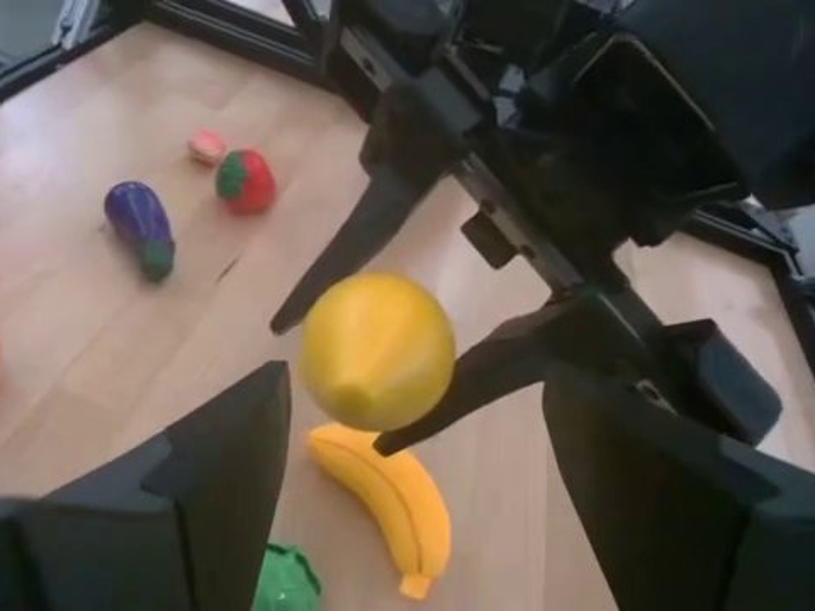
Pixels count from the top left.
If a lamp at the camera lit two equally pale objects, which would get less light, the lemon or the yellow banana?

The yellow banana.

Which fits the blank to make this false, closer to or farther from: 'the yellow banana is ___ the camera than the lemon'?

Closer to.

